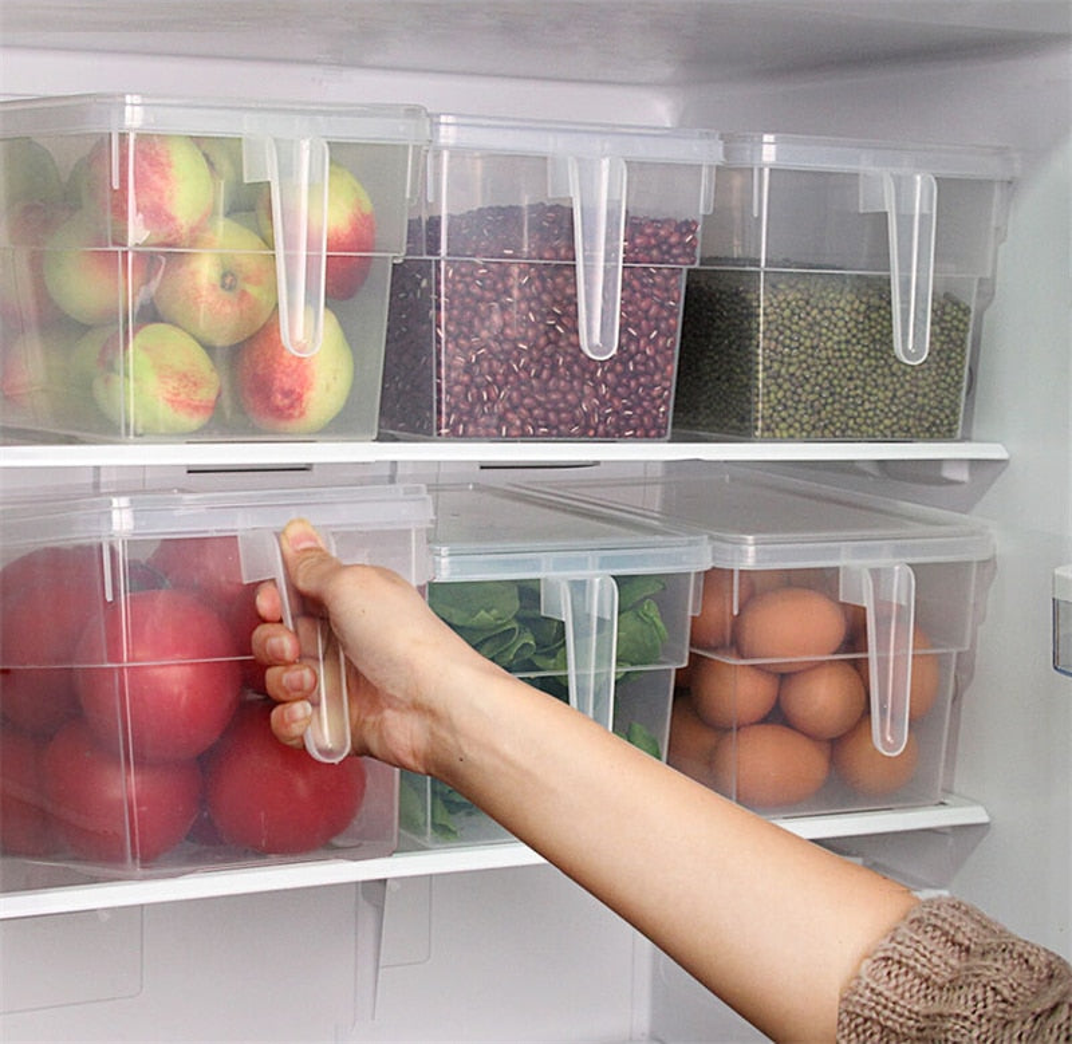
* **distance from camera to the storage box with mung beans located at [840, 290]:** 1248 mm.
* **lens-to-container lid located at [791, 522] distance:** 1300 mm.
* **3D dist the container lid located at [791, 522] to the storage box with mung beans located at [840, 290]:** 132 mm.
